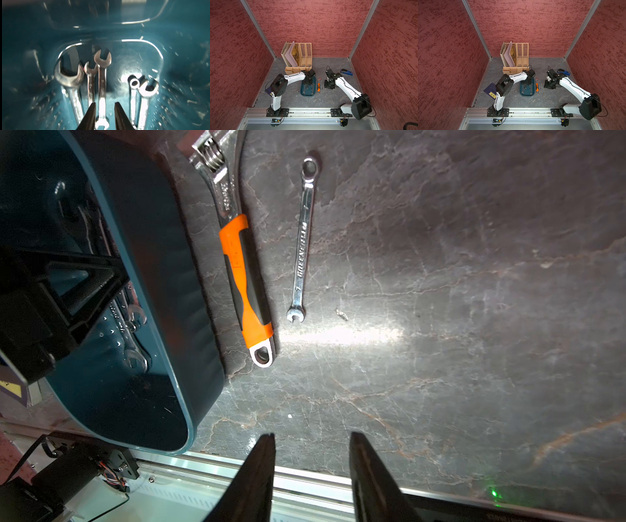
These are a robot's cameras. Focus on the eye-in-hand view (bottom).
How far forward of the tool tip is the box near (162, 265), along the tool axis? Answer in a sentence.

In the pointing direction, the distance still to close between the jaws and the box near (162, 265) is 9.0 centimetres.

In this camera frame, is the box near (162, 265) above or below where the gripper is pointing, i.e. should it move up or down? Answer in a sentence.

Pointing the TCP at the box near (162, 265) means moving it in the image up.

How far do I need to slide sideways to line up with the box near (162, 265)? Answer in a sentence.

Centering the tool tip on the box near (162, 265) calls for a sideways translation of 10.4 centimetres to the left.

